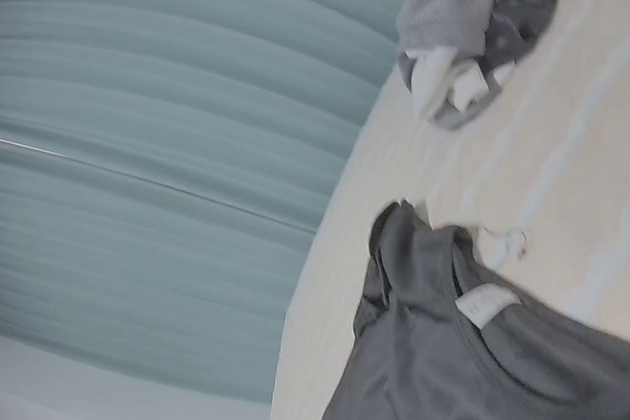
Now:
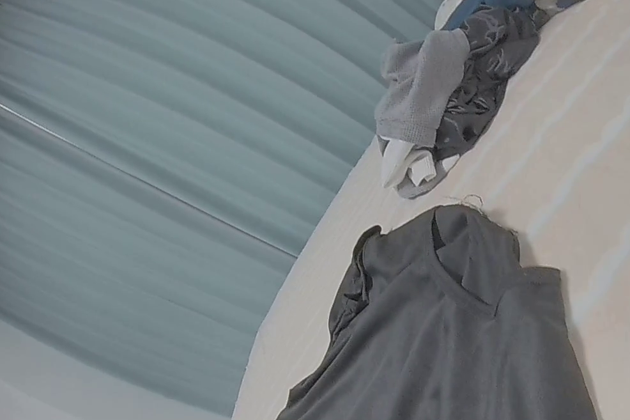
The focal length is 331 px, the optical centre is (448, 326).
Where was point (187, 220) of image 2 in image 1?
[196, 212]
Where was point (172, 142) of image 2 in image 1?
[167, 134]
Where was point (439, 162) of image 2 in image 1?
[489, 74]
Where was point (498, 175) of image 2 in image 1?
[592, 68]
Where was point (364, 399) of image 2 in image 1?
[439, 395]
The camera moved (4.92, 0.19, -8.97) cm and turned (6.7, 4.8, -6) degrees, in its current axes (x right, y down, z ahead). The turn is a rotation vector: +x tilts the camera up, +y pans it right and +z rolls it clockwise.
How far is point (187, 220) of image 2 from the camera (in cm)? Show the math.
Match in image 1: (196, 212)
Lens distortion: too large to triangulate
Estimated depth ~ 141.3 cm
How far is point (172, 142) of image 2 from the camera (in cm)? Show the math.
Match in image 1: (167, 134)
Lens distortion: too large to triangulate
Estimated depth ~ 115.8 cm
